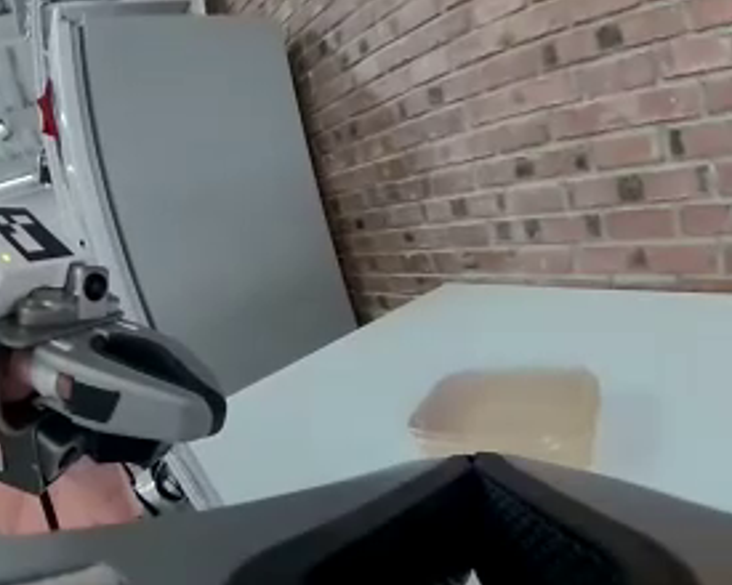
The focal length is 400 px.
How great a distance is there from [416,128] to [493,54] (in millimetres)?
246

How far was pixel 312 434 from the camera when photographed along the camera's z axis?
49.1 centimetres

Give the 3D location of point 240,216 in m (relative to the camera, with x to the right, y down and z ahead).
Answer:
(-0.300, -0.175, 0.969)

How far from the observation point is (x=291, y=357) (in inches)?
41.82

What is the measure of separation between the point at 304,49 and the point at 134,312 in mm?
792

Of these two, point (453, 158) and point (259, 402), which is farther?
point (453, 158)

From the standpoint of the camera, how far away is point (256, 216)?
0.99m

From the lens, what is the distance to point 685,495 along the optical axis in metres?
0.21

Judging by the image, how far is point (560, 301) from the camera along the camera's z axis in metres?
0.61

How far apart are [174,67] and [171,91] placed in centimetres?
5.8

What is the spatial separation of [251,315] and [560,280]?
0.71m

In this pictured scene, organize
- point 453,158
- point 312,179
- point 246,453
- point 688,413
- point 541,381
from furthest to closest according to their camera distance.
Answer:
point 312,179 > point 453,158 > point 246,453 > point 541,381 > point 688,413

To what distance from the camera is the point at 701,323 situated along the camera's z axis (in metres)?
0.39

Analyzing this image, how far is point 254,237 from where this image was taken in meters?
0.99

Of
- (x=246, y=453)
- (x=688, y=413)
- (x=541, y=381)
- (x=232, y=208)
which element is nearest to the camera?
(x=688, y=413)

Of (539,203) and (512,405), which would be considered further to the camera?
(539,203)

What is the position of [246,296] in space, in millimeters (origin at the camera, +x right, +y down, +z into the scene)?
(-285, 11, 986)

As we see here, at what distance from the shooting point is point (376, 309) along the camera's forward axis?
1.20 meters

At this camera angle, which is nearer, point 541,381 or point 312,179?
point 541,381

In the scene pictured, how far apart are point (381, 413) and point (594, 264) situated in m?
0.43

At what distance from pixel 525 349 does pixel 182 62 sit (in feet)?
3.10

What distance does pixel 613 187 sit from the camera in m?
0.53

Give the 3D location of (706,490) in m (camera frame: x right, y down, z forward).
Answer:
(0.232, 0.152, 0.206)
